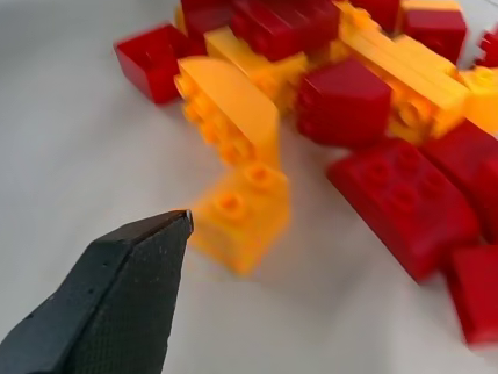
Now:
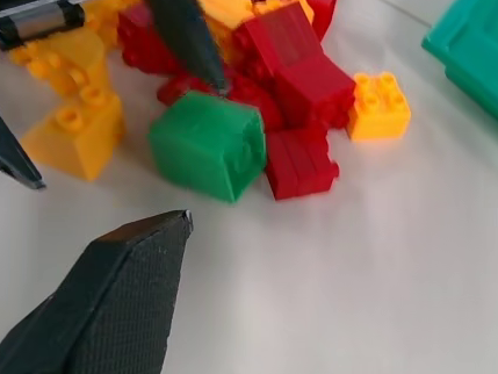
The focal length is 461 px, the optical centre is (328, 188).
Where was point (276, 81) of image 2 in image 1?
[480, 177]
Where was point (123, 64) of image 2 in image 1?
[296, 133]
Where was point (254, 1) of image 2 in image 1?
[456, 67]
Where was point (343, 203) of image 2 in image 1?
out of view
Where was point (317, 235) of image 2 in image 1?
out of view
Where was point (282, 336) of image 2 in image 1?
out of view
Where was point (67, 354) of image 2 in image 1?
on the gripper
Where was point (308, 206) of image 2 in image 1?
out of view
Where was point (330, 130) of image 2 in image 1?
out of view
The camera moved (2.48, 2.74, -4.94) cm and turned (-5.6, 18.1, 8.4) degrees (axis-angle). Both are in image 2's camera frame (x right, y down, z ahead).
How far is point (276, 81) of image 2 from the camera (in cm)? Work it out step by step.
Match in image 1: (480, 177)
Lens distortion: small
Corrected for the turn = (480, 177) rotated by (5.6, -18.1, -8.4) degrees = (324, 122)
Shift in x = 324 - 276 = 48 px
Pixels from centre = 324 - 328 = -4 px
Depth = (focal length · move right - pixels from centre · move ahead) / shift = (461 · 2.48 - (-4) · (-4.94)) / 48 = (1143.28 - 19.76) / 48 = 1123.52 / 48 = 23.4 cm
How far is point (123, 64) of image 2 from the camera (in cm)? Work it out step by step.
Match in image 1: (296, 133)
Lens distortion: small
Corrected for the turn = (296, 133) rotated by (5.6, -18.1, -8.4) degrees = (127, 97)
Shift in y = 97 - 64 = 33 px
Pixels from centre = 97 - 188 = -91 px
Depth = (focal length · move down - pixels from centre · move ahead) / shift = (461 · 2.74 - (-91) · (-4.94)) / 33 = (1263.14 - 449.54) / 33 = 813.6 / 33 = 24.7 cm
